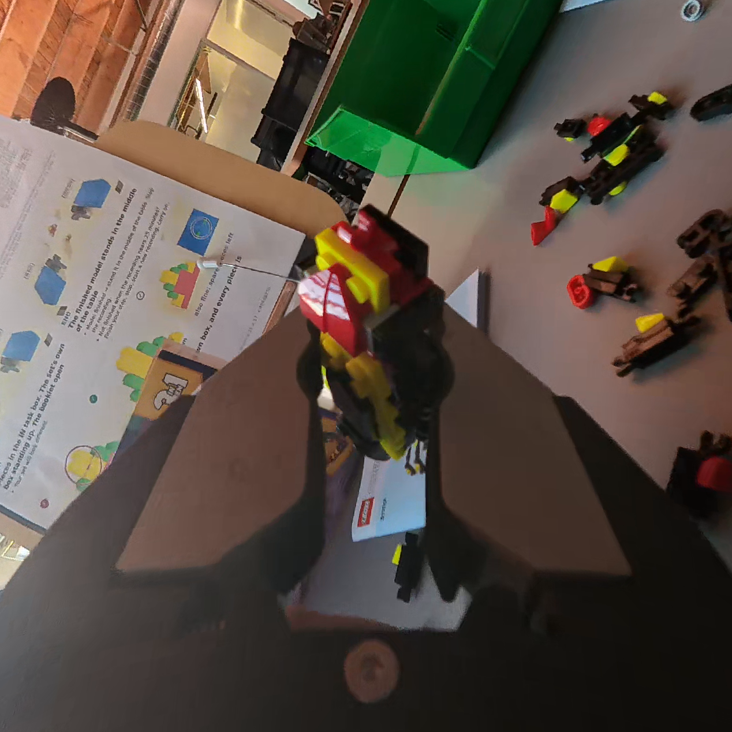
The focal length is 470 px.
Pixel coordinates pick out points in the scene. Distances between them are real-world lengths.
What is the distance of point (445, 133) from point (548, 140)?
0.241ft

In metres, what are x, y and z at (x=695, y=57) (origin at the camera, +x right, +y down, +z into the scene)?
(0.128, -0.120, 0.172)

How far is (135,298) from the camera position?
36.2cm

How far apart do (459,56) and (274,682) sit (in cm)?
33.2

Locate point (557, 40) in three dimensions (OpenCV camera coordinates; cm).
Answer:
(12.0, -20.6, 28.1)

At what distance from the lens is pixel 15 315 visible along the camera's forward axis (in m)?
0.378

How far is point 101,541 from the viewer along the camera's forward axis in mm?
69

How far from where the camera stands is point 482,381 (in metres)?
0.097

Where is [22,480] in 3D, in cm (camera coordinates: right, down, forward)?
(-26.5, 8.6, 36.9)

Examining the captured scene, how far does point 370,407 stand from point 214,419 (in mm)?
34

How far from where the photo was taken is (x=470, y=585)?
0.244 ft

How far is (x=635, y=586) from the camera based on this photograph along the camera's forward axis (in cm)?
6.2

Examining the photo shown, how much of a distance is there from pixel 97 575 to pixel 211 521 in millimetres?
15

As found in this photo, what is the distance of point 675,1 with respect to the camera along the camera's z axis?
19.5cm

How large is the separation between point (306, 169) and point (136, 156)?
1662 mm

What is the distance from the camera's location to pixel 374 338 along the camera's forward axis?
9.6 cm

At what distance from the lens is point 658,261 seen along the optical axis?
155 mm
